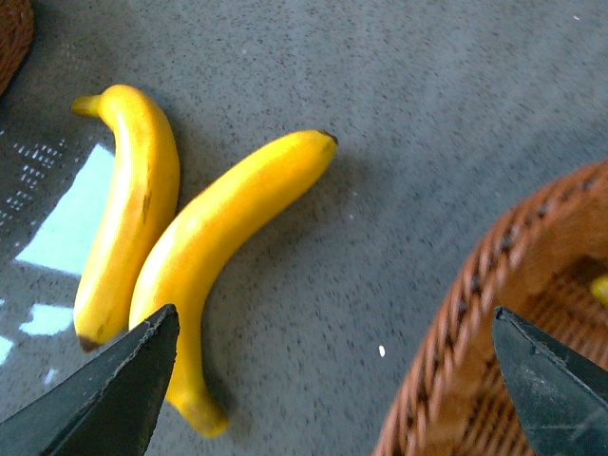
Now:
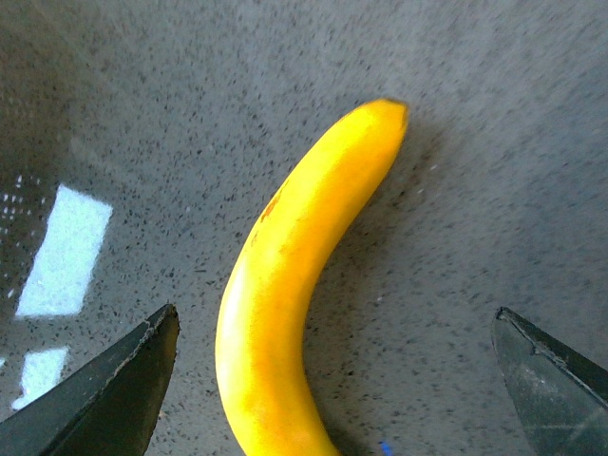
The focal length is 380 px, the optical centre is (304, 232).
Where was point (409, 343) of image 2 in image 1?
[292, 326]
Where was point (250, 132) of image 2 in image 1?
[223, 137]
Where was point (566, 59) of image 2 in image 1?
[490, 130]
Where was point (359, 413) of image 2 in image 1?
[236, 369]
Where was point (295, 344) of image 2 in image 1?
[194, 295]
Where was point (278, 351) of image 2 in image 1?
[177, 294]
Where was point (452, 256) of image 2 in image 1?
[347, 266]
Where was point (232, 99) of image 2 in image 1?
[218, 110]
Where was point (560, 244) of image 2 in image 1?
[438, 278]
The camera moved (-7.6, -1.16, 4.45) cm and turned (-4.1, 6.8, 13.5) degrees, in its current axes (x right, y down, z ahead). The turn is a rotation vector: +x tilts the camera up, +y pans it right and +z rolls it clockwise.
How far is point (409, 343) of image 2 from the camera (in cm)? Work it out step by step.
In image 1: (292, 326)
Lens distortion: small
Corrected for the turn = (292, 326) rotated by (4.1, -6.8, -13.5) degrees = (266, 304)
Shift in x = 266 − 409 = -143 px
Pixels from centre = 266 − 304 = -38 px
Depth = (focal length × move right − pixels from centre × move ahead) ÷ shift = (380 × (-7.6) − (-38) × 4.45) ÷ (-143) = (-2888 − (-169.1)) ÷ (-143) = -2718.9 ÷ (-143) = 19.0 cm
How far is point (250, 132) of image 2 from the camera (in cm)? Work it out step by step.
In image 1: (223, 137)
Lens distortion: small
Corrected for the turn = (223, 137) rotated by (4.1, -6.8, -13.5) degrees = (148, 132)
Shift in x = 148 − 250 = -102 px
Pixels from centre = 148 − 304 = -156 px
Depth = (focal length × move right − pixels from centre × move ahead) ÷ shift = (380 × (-7.6) − (-156) × 4.45) ÷ (-102) = (-2888 − (-694.2)) ÷ (-102) = -2193.8 ÷ (-102) = 21.5 cm
